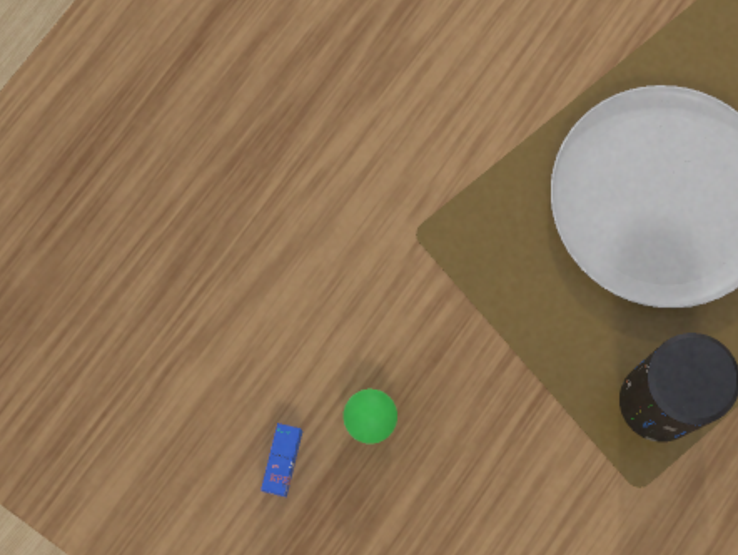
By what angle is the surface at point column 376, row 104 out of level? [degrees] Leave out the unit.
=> 0
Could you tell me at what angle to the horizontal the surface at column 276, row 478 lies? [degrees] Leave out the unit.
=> 1
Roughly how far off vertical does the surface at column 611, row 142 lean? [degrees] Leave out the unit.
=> 90
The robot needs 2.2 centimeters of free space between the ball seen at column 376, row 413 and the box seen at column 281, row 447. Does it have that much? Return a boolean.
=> true
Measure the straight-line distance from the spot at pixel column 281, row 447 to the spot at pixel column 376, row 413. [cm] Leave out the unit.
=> 8.0
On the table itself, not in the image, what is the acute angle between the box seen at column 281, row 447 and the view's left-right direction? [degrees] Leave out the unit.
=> 77
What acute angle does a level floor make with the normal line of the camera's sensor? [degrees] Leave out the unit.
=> 76
